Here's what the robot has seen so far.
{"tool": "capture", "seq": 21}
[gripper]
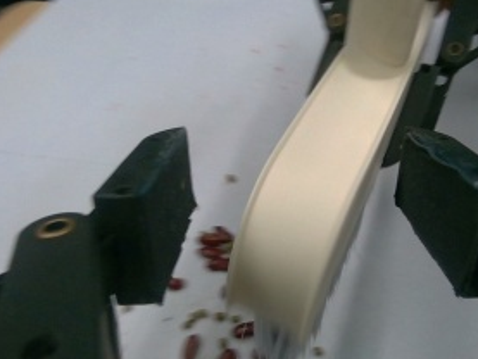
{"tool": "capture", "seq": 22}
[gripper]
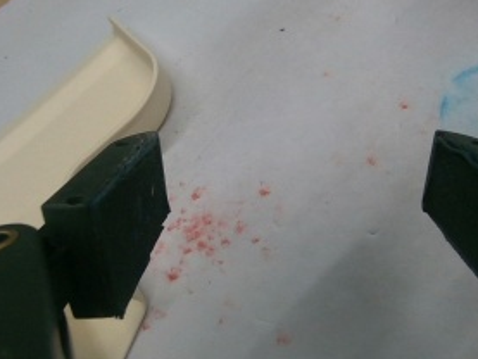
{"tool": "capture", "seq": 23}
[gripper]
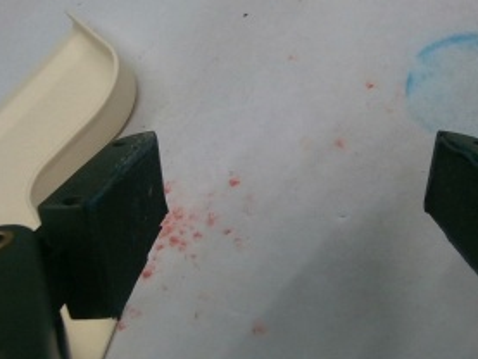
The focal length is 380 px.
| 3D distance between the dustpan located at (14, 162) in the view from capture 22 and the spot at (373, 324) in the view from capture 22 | 9 inches |
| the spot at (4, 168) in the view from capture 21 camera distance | 12 inches |
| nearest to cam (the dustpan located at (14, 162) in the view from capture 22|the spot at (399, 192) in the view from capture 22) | the spot at (399, 192) in the view from capture 22 |
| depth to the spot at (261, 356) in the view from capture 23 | 5 inches |
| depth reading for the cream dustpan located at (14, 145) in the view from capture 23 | 9 inches |
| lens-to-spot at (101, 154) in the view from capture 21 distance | 12 inches |
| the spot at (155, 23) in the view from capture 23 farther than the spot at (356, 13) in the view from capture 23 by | 2 inches |
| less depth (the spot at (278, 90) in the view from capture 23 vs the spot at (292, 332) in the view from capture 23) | the spot at (292, 332) in the view from capture 23 |
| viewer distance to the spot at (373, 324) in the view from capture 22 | 5 inches |
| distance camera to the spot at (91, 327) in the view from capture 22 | 6 inches |
